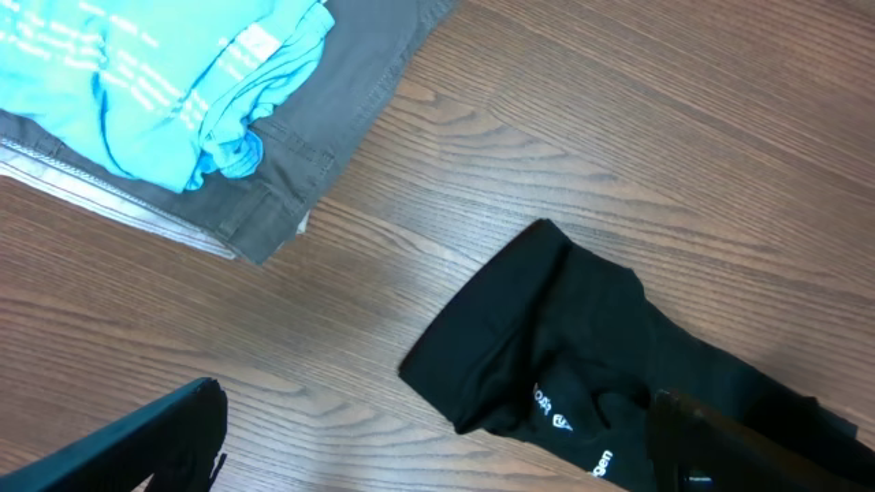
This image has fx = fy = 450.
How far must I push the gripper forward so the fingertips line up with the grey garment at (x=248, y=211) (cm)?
21.2
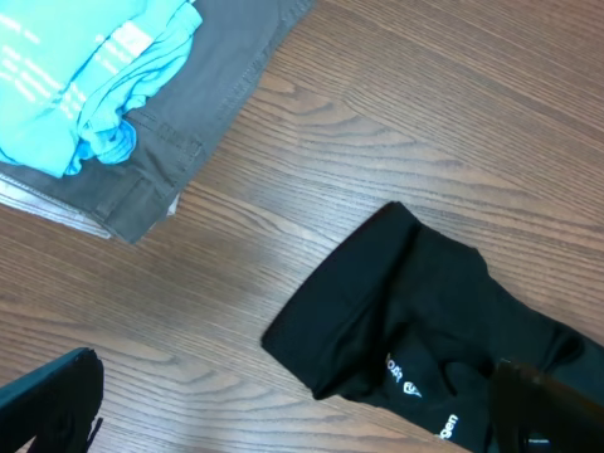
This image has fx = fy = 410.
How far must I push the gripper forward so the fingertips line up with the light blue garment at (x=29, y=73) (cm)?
22.4
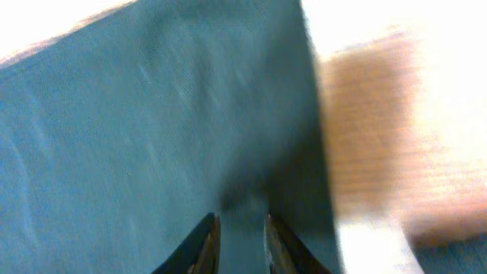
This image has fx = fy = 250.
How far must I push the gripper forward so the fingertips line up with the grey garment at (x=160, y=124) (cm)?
2.8
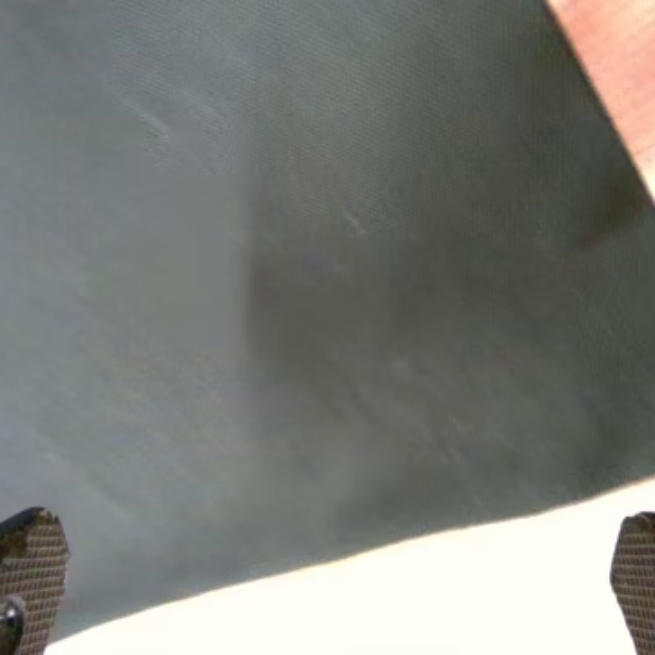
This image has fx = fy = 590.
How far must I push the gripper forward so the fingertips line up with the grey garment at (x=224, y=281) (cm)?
7.3
